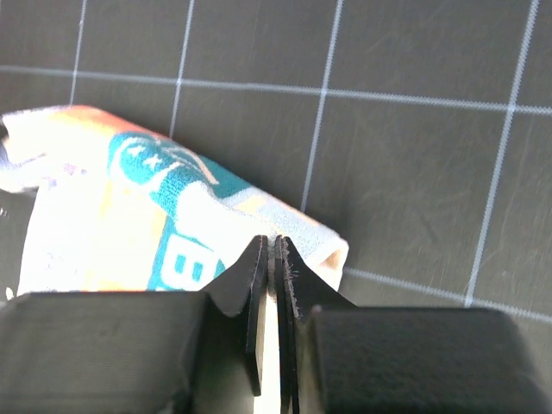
Operator: How far does the spot at pixel 209,152 lie from the point of view of this shot?
Options: 24.1 cm | 16.1 cm
Robot: 24.1 cm
Operator: Would you say the spot at pixel 139,234 or the spot at pixel 480,90 is farther from the camera?
Options: the spot at pixel 139,234 | the spot at pixel 480,90
Robot: the spot at pixel 139,234
Operator: How far do you reckon the spot at pixel 472,320 is from the spot at pixel 380,196?
Options: 58.4 cm | 17.7 cm | 32.1 cm
Robot: 17.7 cm
Operator: What's the camera depth reading for the spot at pixel 242,332?
Options: 6.5 cm | 4.3 cm | 10.0 cm
Robot: 6.5 cm
Operator: How far are the spot at pixel 242,332 and the spot at pixel 209,152 from each other?
Options: 38.9 cm | 19.1 cm
Robot: 19.1 cm
Operator: What's the depth to the spot at pixel 432,260?
Options: 19.5 cm | 39.0 cm
Robot: 19.5 cm
Operator: Estimate how far from the lens the spot at pixel 472,320 is.
Options: 6.3 cm | 0.9 cm | 1.8 cm | 3.3 cm
Robot: 3.3 cm
